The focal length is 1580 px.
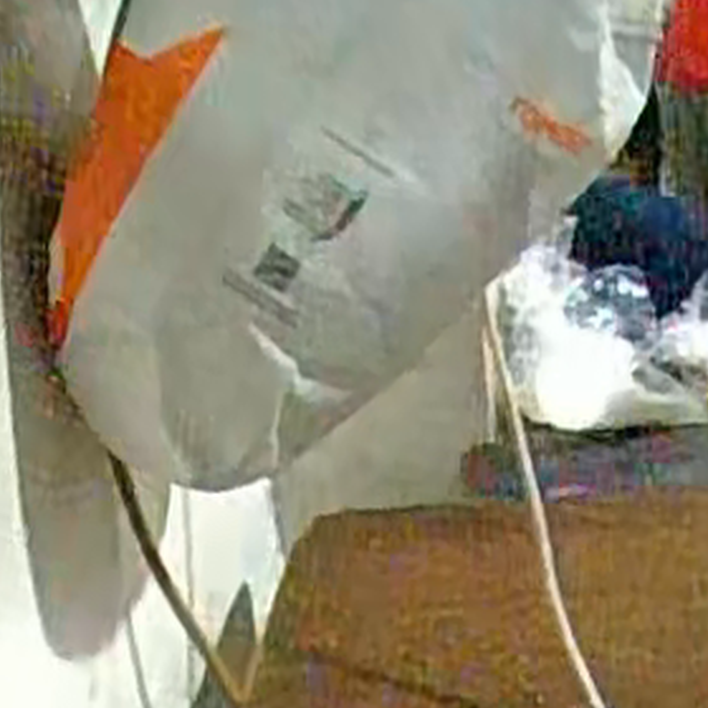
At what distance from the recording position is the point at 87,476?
32.40 inches

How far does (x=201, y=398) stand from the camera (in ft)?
2.468

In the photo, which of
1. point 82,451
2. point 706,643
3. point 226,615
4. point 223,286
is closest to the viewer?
point 223,286

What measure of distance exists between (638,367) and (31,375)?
56.9cm

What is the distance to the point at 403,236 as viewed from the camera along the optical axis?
0.737 m

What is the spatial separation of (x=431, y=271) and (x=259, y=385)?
3.85 inches

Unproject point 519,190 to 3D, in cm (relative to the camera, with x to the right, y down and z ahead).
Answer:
(7.8, -7.7, 74.7)

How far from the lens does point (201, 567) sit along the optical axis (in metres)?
1.095

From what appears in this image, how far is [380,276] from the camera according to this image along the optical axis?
29.17 inches

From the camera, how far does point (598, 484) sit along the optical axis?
3.674 ft

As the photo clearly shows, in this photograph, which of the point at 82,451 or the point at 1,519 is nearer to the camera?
the point at 1,519

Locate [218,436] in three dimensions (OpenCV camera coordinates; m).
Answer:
(-0.066, 0.040, 0.768)

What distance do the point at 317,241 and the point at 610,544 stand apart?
1.243 ft

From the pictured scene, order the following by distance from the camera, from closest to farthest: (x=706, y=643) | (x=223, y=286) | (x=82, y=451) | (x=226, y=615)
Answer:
1. (x=223, y=286)
2. (x=82, y=451)
3. (x=706, y=643)
4. (x=226, y=615)

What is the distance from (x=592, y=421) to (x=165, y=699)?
1.338ft

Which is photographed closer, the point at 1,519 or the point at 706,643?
the point at 1,519

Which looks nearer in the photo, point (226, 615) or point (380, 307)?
point (380, 307)

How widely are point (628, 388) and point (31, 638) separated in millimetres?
567

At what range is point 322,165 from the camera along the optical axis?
70.0 centimetres

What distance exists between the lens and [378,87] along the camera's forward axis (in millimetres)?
686

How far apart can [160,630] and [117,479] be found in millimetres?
123

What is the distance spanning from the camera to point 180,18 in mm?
757

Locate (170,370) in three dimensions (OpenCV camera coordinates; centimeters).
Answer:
(-8.6, 0.8, 74.3)
